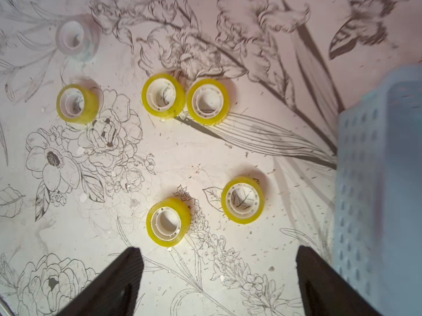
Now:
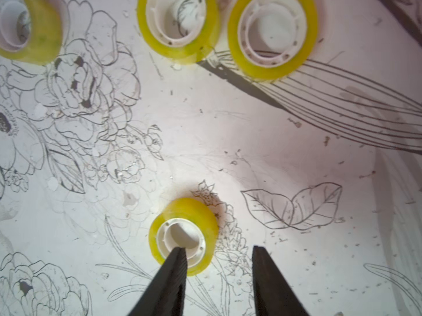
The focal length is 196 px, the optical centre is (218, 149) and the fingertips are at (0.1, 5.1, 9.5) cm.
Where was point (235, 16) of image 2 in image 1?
[190, 95]
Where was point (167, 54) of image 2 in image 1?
[157, 114]
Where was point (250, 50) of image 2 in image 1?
[199, 110]
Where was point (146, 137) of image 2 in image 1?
[145, 161]
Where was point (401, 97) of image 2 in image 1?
[280, 128]
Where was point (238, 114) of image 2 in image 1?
[198, 143]
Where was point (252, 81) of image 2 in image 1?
[204, 125]
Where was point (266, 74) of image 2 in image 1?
[209, 121]
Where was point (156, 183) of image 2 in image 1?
[151, 190]
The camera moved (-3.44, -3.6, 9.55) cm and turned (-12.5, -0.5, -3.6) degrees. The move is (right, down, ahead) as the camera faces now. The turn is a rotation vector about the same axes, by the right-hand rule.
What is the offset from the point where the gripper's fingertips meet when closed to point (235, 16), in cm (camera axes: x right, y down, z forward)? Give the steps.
In image 1: (190, 95)
Lens distortion: small
Without the rotation = (190, 95) rotated by (12.5, 0.5, 3.6) degrees = (194, 44)
Disparity in x = 194 - 235 = -41 px
Pixels from centre = 194 - 218 = -24 px
Depth = (focal length · move right - pixels from centre · move ahead) / disparity = (196 · (-3.44) - (-24) · 9.55) / (-41) = (-674.24 - (-229.2)) / (-41) = -445.04 / (-41) = 10.9 cm
Right of the camera ≈ 1.0 cm
Down from the camera ≈ -6.9 cm
From the fingertips = (right, down, depth) - fingertips = (1.0, -6.9, 10.9) - (0.1, 5.1, 9.5) = (0.9, -12.0, 1.4) cm
Between the fingers? no
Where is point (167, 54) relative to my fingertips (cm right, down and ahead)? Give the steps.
In image 1: (157, 114)
Lens distortion: small, but non-square pixels can throw off triangulation
Depth ≈ 11.8 cm
Right of the camera ≈ -3.1 cm
Down from the camera ≈ -5.3 cm
From the fingertips = (right, down, depth) - fingertips = (-3.1, -5.3, 11.8) - (0.1, 5.1, 9.5) = (-3.2, -10.4, 2.3) cm
Between the fingers? no
